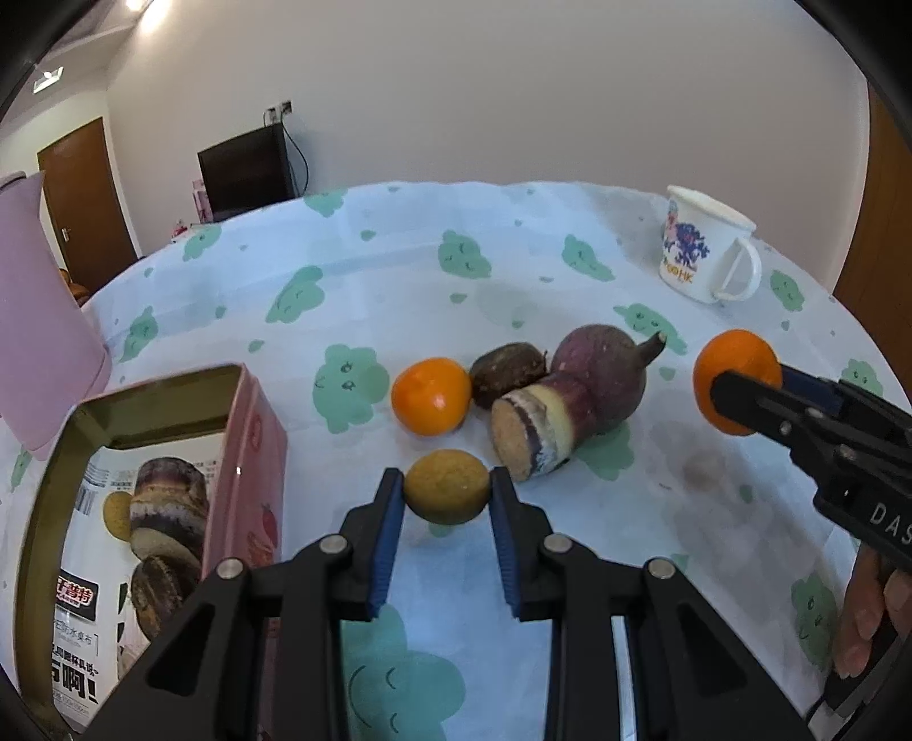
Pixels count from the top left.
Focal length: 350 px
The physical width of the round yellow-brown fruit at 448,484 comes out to 27 millimeters.
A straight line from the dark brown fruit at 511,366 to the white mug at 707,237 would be 243 millimeters long.
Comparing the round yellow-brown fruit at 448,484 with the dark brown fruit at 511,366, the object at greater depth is the dark brown fruit.
